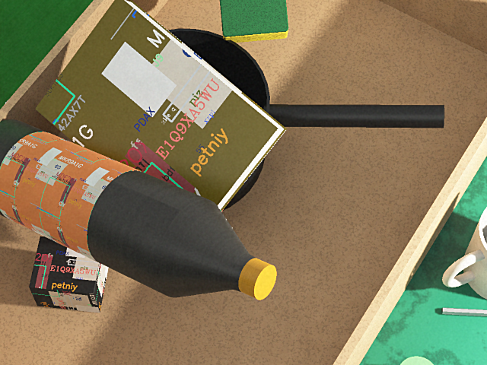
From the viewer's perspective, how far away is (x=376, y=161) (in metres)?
1.173

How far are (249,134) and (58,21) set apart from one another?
0.934 metres

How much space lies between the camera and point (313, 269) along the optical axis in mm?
1118

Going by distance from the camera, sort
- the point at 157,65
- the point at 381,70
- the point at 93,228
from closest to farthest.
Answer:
the point at 93,228 < the point at 157,65 < the point at 381,70

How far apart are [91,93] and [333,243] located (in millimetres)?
287

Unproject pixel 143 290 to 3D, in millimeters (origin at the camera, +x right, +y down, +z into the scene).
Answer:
(-98, 106, 1107)

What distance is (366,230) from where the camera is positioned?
3.730 ft

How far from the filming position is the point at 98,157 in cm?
99.6

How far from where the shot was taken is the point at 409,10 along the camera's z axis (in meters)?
1.251

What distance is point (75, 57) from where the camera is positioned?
3.411ft

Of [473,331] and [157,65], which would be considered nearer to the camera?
[157,65]

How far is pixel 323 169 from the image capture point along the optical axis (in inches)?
46.04

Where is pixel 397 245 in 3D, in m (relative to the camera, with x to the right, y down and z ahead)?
(0.154, 0.064, 1.129)

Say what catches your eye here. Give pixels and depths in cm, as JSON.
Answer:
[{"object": "box", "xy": [66, 278], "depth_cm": 105.8}, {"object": "book", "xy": [159, 107], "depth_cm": 101.9}]

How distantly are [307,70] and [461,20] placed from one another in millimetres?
174

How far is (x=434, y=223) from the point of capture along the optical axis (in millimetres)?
1035

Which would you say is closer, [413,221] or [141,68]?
[141,68]

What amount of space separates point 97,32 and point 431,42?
39.9 centimetres
